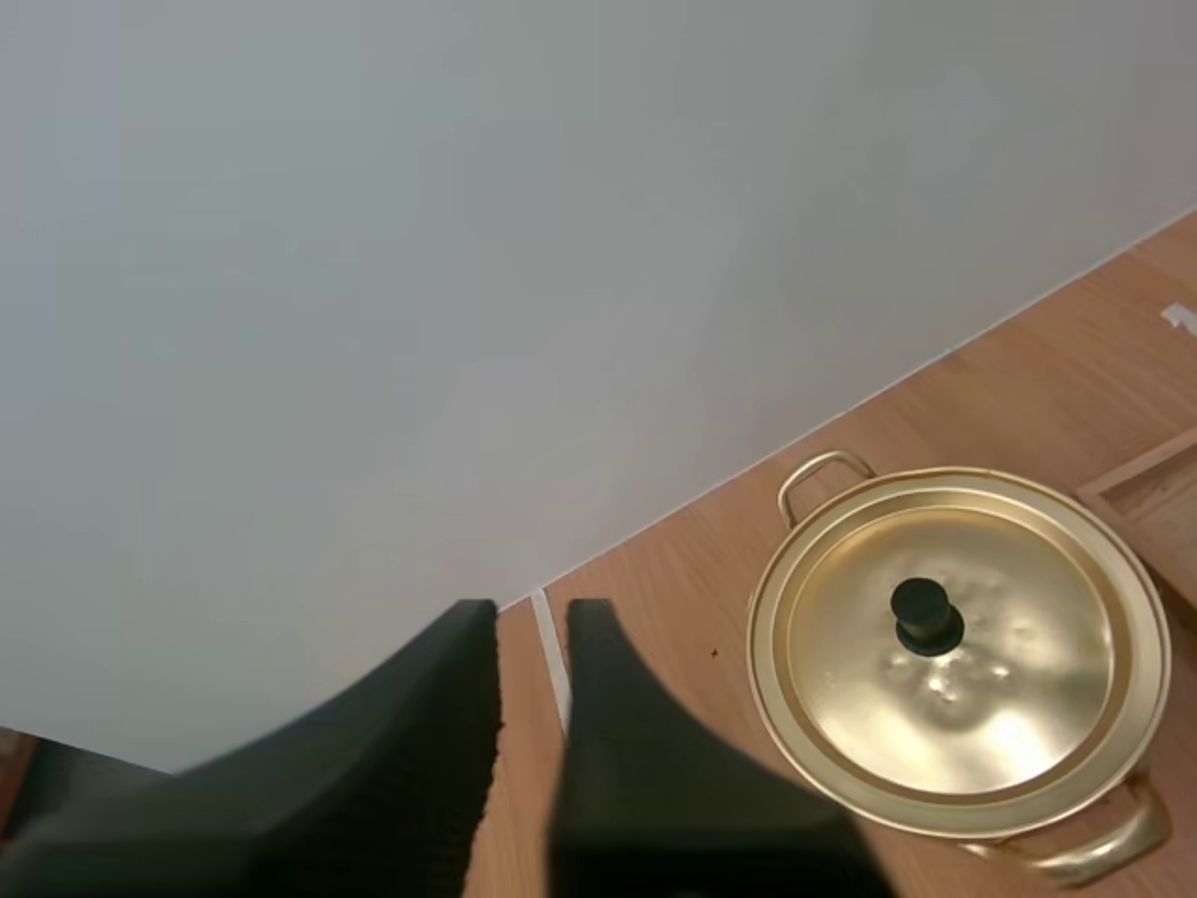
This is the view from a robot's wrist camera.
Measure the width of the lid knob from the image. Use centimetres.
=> ~2.5 cm
